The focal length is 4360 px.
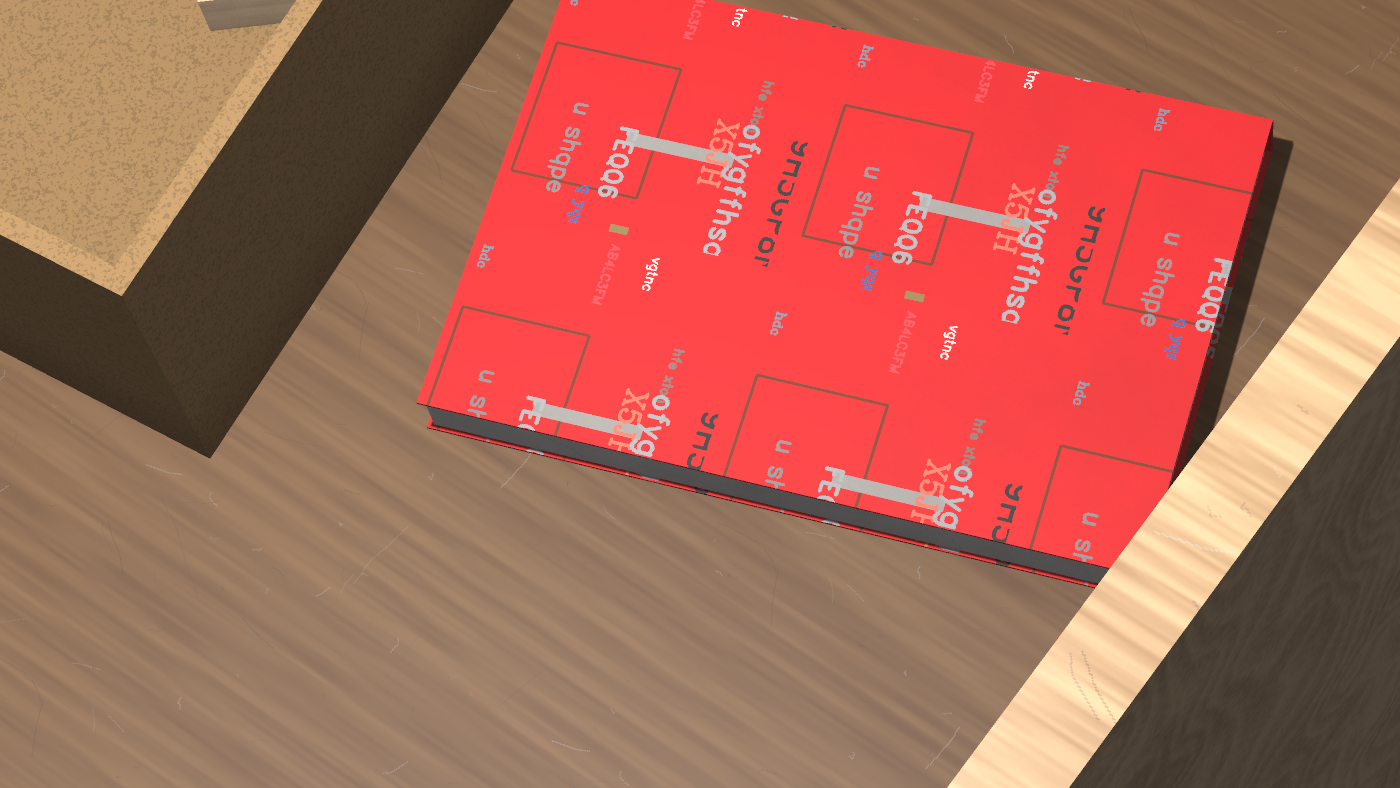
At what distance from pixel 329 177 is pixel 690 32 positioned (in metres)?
0.128

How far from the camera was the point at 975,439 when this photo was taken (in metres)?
1.341

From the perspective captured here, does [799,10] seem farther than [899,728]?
Yes

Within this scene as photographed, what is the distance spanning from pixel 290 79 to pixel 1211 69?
302mm

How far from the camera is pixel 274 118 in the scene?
1322mm

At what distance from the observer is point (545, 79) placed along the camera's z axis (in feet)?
4.629

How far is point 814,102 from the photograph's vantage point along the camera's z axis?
1396 millimetres

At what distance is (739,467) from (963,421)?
70 millimetres

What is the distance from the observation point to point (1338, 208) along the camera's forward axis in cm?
138.1

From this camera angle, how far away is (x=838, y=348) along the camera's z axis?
135.9 cm

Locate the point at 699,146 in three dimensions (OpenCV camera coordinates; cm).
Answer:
(0.0, -7.9, 139.4)

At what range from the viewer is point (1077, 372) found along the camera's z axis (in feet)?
4.417

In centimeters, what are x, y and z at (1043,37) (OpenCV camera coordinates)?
(11.2, -11.6, 141.9)

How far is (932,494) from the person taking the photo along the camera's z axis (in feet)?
4.380

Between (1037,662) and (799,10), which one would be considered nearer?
(1037,662)

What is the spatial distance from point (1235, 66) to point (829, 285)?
155mm

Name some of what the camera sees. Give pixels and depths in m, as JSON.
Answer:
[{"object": "book", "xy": [852, 280], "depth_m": 1.368}]
